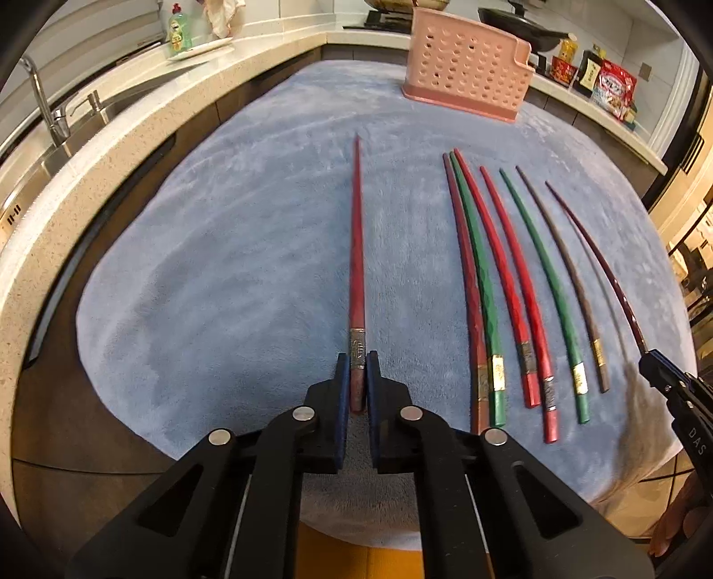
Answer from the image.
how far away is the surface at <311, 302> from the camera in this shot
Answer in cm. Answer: Around 14.9 cm.
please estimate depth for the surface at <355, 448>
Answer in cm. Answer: Around 11.3 cm.
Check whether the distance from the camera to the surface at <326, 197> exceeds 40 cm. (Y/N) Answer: N.
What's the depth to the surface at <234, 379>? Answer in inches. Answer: Around 4.9 in.
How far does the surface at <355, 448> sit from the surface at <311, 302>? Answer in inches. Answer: Around 3.2 in.
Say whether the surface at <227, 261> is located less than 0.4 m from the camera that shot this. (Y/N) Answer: Y.
